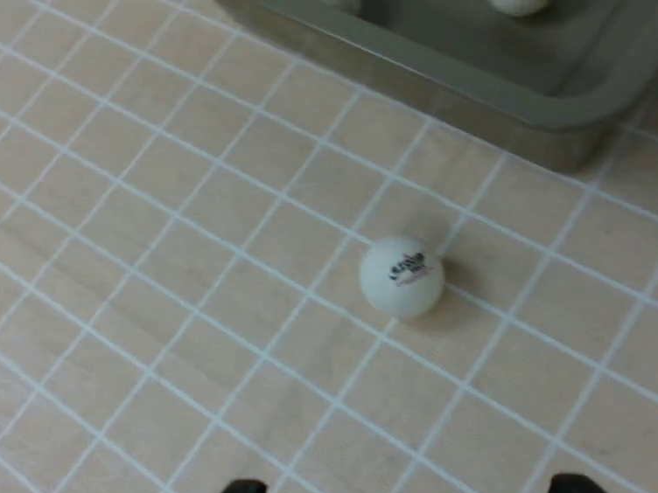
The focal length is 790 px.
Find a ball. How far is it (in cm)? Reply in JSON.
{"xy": [402, 265], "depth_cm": 36.0}
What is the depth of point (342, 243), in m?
0.417
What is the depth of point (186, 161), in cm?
46.2
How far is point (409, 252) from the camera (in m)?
0.362
